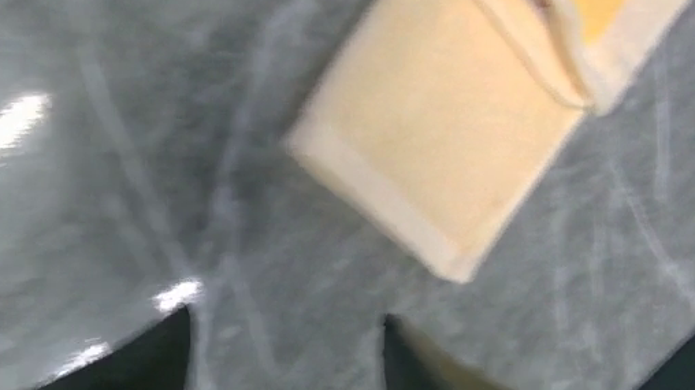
[request] how much to nudge the hand left or right for the yellow terry towel @ (505, 33)
[reply] Maybe 3.8 in right.
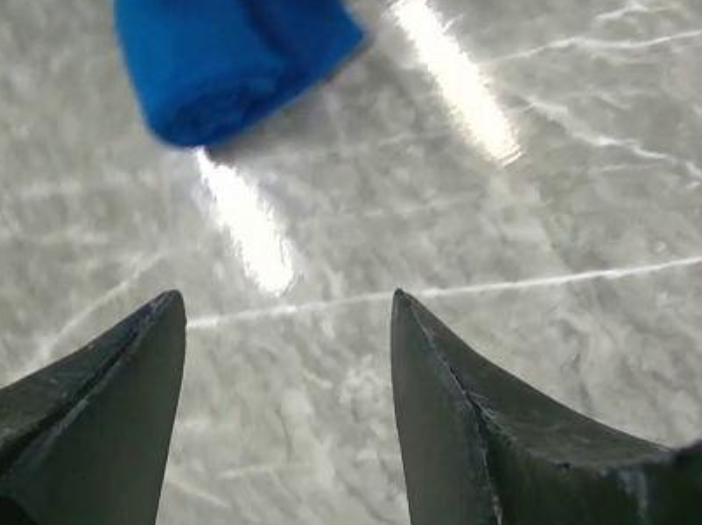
[request] how much to nudge the hand left or right for the blue towel @ (234, 20)
[reply] Maybe 1.2 in left.
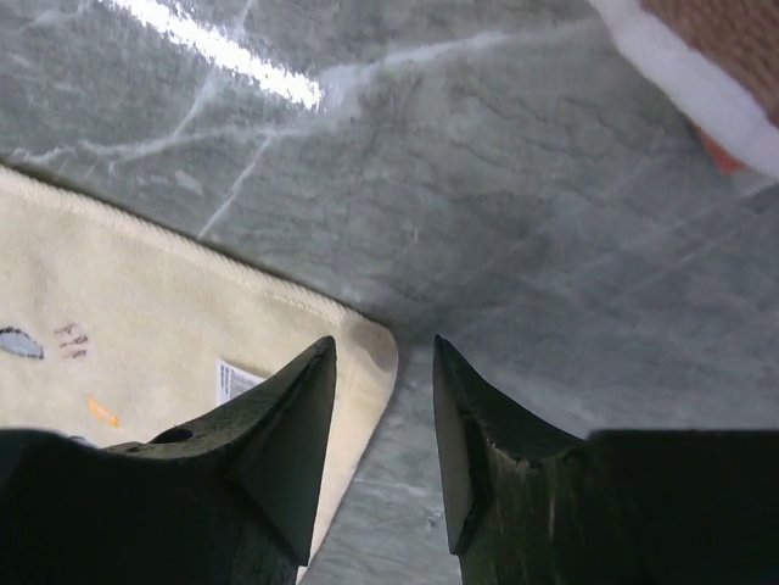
[request] how much to nudge the hand left or right for the cloth @ (710, 51)
[reply] Maybe 1.8 in right.
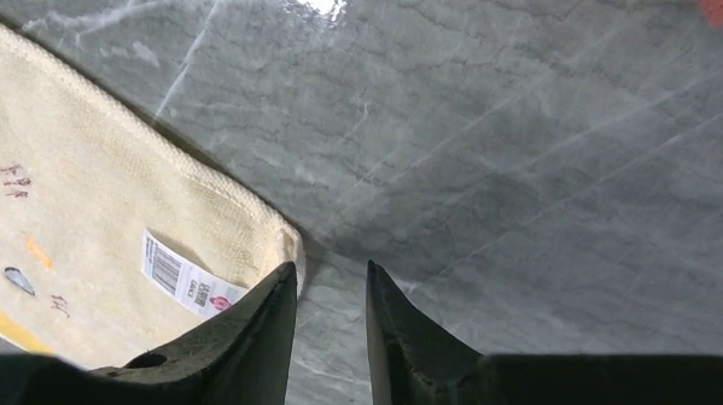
[request] how much to nudge the hand left or right for the yellow terry towel @ (99, 242)
[reply] Maybe 4.1 in left.
